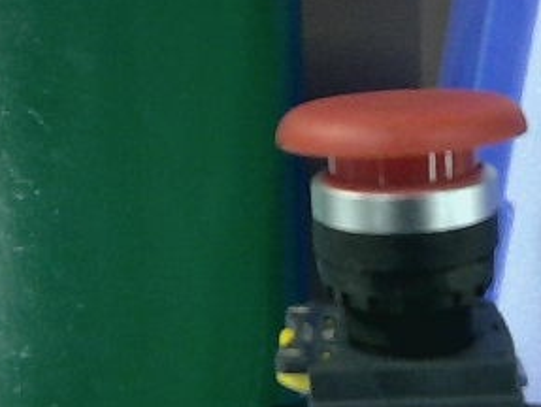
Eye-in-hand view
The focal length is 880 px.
Q: Tell me the distance between the camera and the point at (119, 93). No need to be exact.
A: Its depth is about 27 centimeters.
Q: the depth at the point at (524, 341)? No need to be exact.
A: 33 centimeters, roughly.
Q: What is the distance between the camera and the point at (2, 174)? No need to be exact.
A: About 28 centimeters.
Q: Estimate the distance from the camera to the point at (344, 130). No need to be exact.
A: Close to 13 centimeters.
Q: In this image, is the point at (232, 202) over 20 centimeters away from the camera?
A: Yep
